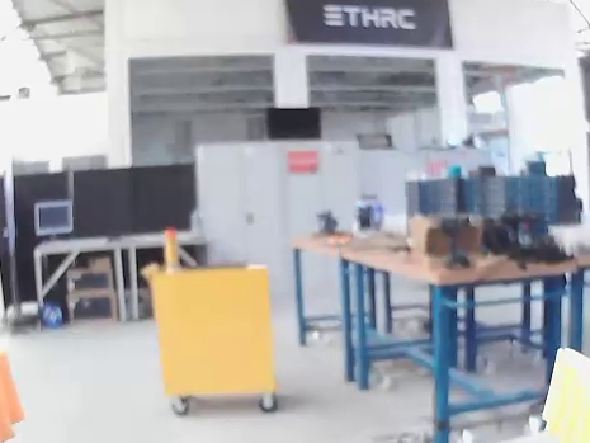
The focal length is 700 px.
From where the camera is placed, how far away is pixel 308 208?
7.686m

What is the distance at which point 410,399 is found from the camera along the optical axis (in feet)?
14.436

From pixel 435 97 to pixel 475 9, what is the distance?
1279 mm

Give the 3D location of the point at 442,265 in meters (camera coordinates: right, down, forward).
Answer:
(0.701, 0.208, 3.276)

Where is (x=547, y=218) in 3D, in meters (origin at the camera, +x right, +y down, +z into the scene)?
(1.362, -0.023, 3.566)

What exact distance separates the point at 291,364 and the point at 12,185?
3919 millimetres

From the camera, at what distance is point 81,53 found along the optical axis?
869.1 cm

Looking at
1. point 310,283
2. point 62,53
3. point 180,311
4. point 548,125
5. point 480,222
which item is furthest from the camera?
point 62,53

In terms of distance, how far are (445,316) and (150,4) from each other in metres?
5.806

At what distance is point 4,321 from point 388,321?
406.0 centimetres

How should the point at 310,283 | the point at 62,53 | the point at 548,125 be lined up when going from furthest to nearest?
the point at 62,53
the point at 548,125
the point at 310,283

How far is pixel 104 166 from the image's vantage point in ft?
24.521

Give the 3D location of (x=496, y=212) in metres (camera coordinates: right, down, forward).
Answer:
(1.170, -0.058, 3.925)

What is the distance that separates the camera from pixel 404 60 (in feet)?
26.521

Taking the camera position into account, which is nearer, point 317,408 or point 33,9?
point 317,408

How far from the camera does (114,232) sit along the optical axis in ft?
24.101

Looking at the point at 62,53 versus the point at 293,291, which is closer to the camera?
the point at 293,291

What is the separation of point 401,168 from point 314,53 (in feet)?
5.461

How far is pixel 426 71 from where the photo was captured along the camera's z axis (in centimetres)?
820.6

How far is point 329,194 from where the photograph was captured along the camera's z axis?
7733mm

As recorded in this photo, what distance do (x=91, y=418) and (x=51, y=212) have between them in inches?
140.21

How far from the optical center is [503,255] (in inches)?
135.56

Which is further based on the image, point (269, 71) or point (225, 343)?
point (269, 71)
